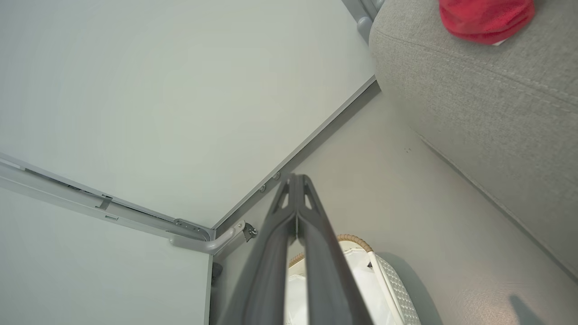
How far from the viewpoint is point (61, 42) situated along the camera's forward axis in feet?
1.58

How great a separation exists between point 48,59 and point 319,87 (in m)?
0.69

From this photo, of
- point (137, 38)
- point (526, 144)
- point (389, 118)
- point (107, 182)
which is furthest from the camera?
point (107, 182)

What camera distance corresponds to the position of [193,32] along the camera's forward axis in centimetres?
53.1

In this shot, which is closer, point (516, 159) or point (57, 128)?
point (516, 159)

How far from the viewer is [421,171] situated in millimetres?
514

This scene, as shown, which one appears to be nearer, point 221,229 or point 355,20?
point 355,20

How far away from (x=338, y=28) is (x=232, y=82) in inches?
12.65

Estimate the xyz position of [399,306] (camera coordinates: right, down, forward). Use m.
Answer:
(0.154, 0.200, 0.304)

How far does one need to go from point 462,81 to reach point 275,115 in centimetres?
54.5

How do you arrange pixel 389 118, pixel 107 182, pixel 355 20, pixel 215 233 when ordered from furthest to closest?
pixel 215 233 > pixel 107 182 > pixel 389 118 > pixel 355 20

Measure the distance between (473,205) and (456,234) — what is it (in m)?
0.06

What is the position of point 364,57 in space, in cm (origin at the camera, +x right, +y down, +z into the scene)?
(22.2, -30.6, 64.3)

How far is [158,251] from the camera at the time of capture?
2.446 feet

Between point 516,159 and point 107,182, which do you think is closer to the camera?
point 516,159

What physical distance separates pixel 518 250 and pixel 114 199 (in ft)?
3.59

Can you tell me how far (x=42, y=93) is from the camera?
1.752 feet

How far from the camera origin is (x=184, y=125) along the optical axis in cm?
67.3

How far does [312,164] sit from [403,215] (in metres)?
0.38

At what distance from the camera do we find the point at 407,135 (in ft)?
1.92

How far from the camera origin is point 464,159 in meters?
0.28

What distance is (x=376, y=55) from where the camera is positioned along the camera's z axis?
0.35m

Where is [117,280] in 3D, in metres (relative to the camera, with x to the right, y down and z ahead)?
(-0.480, 0.331, 0.609)
